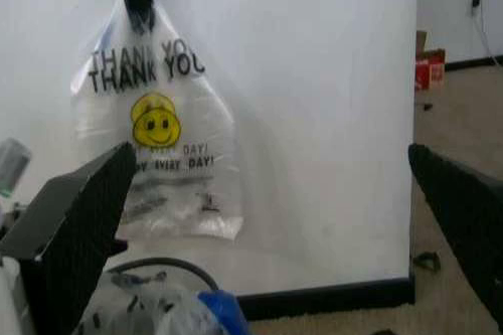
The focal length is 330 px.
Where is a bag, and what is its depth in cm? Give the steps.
Pixel: (142, 92)
Edges: (74, 119), (201, 61)
Apparent size = sqrt((201 - 74)^2 + (119 - 61)^2) = 140 px
Physical size ≈ 25.1 cm
Depth = focal length * physical size / apparent size = 330 * 25.1 / 140 = 59.2 cm
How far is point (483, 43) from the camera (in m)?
2.529
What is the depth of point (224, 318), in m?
0.374
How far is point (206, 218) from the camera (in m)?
0.644
